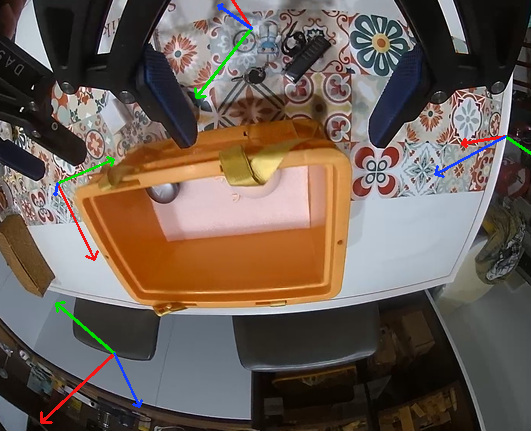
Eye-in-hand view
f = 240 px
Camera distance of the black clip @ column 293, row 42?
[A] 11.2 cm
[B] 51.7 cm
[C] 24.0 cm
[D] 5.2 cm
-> C
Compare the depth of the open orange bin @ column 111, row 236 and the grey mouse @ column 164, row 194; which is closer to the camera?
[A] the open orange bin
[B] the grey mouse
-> A
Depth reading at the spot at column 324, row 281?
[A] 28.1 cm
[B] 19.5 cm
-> A
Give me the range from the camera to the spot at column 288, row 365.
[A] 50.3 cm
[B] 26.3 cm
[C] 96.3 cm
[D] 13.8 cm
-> A
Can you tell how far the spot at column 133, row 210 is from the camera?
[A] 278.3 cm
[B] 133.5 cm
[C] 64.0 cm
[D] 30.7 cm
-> D
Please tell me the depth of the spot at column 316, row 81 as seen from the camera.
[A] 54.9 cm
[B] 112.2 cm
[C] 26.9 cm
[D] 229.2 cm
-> C
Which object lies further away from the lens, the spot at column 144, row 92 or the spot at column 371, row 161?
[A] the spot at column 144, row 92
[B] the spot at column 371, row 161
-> B
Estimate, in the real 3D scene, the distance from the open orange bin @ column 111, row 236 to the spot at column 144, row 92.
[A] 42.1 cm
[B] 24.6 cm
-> B
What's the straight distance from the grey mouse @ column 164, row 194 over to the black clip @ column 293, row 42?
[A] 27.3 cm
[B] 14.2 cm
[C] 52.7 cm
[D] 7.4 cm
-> A
